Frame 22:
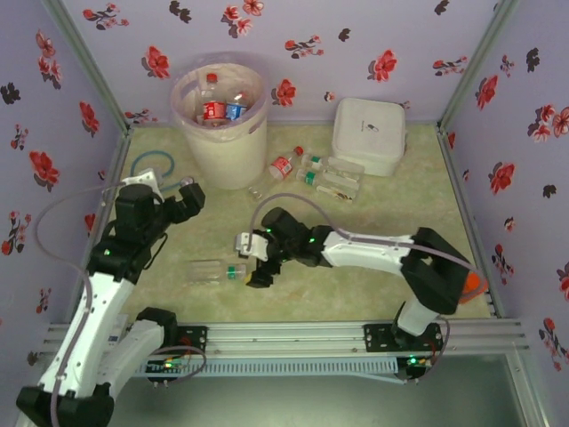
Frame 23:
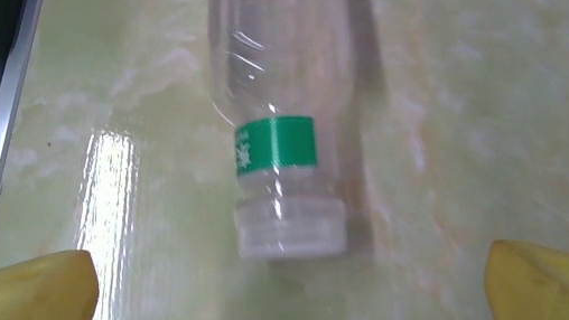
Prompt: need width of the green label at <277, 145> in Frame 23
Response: My estimate is 0.018 m.

